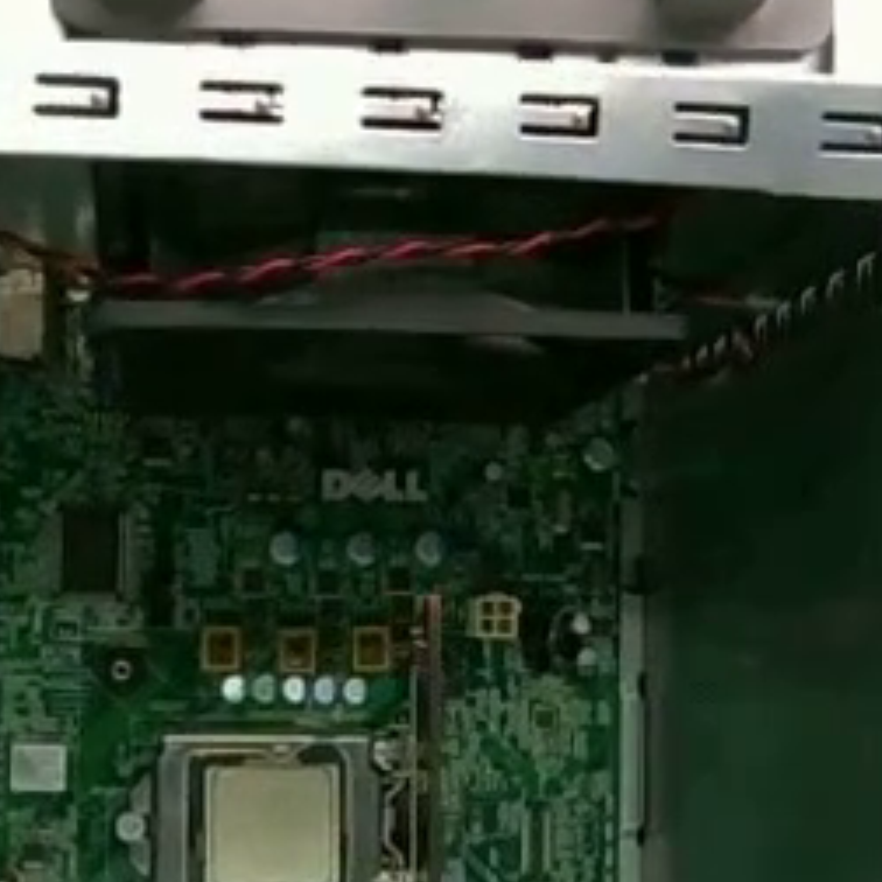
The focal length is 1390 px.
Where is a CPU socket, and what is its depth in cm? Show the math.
Pixel: (264, 820)
Endpoints: (152, 829), (379, 829)
Size in the image = 379 − 152 = 227 px
True size ≈ 5.5 cm
Distance from the camera = focal length × true size ÷ size in the image = 1390 × 5.5 ÷ 227 = 33.7 cm
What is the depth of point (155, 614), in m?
0.341
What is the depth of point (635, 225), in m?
0.206
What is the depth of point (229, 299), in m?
0.202
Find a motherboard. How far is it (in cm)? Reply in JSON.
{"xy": [15, 726], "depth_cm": 33.9}
